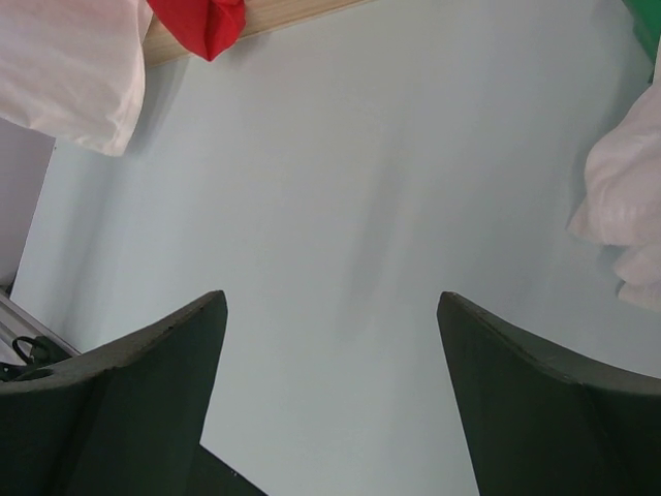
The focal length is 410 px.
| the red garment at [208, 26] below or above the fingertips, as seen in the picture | above |
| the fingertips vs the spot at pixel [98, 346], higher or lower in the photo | higher |
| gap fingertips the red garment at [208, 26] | 39.2 cm |
